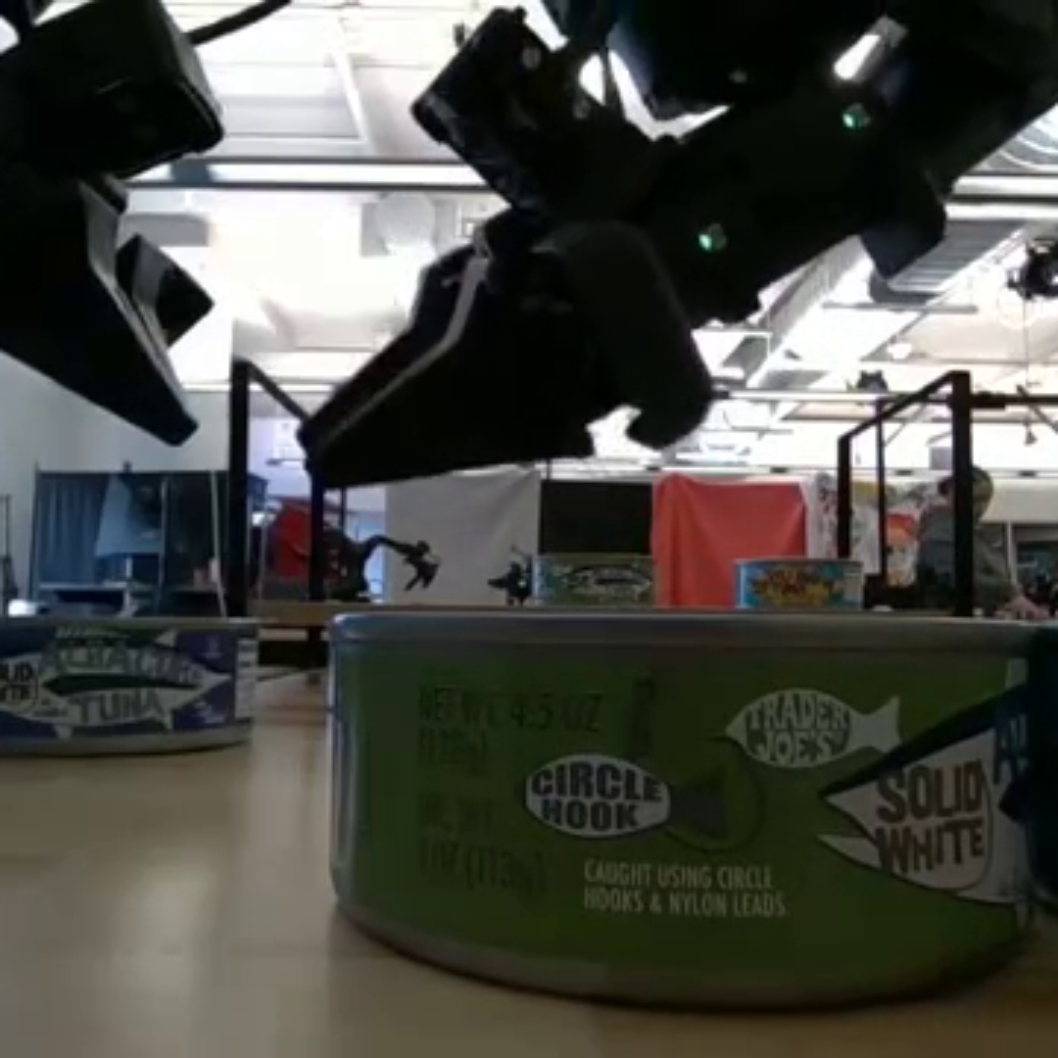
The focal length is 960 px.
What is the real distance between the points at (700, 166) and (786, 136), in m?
0.029
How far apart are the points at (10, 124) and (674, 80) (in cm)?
21.0
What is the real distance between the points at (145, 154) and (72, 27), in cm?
4.6
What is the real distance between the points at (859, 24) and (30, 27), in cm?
26.0
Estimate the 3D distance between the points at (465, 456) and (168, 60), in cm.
15.9
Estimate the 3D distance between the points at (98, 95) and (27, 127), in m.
0.024
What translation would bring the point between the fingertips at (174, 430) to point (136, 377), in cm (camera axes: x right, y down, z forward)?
-1.0, -1.6, -0.6
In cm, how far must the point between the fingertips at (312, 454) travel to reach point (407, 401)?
5.0
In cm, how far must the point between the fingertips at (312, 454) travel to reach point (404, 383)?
5.2
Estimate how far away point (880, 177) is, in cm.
29.9
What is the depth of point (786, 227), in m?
0.295
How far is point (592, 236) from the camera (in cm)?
21.3
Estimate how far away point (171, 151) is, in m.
0.339
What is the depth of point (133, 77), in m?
0.295
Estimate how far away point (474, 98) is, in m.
0.266
